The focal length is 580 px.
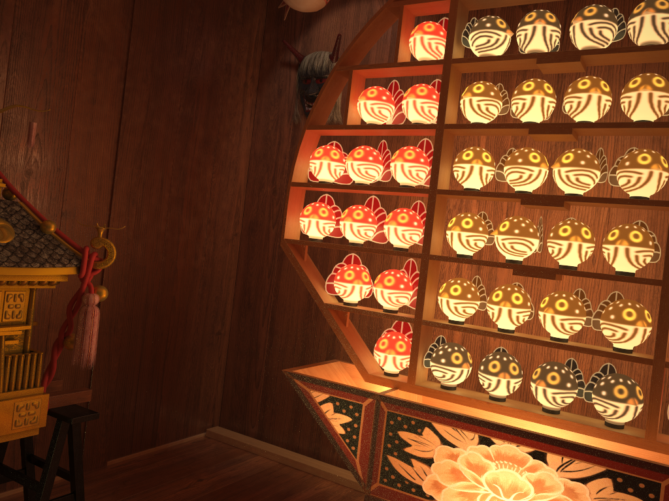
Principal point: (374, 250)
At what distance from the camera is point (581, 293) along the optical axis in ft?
5.90

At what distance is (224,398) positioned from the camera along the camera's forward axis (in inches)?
124

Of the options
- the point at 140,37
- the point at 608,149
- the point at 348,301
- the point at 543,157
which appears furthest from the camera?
the point at 140,37

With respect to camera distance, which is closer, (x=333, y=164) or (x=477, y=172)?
(x=477, y=172)

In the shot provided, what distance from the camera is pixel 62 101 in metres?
2.22

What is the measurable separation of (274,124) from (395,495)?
2027mm

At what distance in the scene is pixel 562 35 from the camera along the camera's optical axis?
7.81ft

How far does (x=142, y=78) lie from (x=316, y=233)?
110 cm

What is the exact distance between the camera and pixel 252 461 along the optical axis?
2.78 metres

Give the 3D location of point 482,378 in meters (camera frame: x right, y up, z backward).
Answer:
(0.34, -0.40, -1.82)

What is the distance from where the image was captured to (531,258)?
7.84 ft

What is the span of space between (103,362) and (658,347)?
7.06ft

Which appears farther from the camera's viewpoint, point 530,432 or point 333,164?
point 333,164

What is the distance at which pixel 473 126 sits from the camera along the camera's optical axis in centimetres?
188

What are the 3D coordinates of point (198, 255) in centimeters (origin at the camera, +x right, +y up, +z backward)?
(-89, -2, -291)

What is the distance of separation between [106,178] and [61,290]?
0.49 meters

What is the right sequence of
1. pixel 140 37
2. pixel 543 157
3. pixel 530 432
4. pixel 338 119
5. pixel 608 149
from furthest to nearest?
1. pixel 338 119
2. pixel 140 37
3. pixel 608 149
4. pixel 543 157
5. pixel 530 432

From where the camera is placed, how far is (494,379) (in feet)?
5.87

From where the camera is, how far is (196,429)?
302 cm

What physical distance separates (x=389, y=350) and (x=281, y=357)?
1.16 meters

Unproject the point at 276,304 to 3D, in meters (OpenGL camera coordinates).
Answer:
(-0.51, -0.28, -3.02)

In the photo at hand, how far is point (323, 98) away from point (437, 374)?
1.11 meters

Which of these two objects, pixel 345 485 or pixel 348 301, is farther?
pixel 345 485
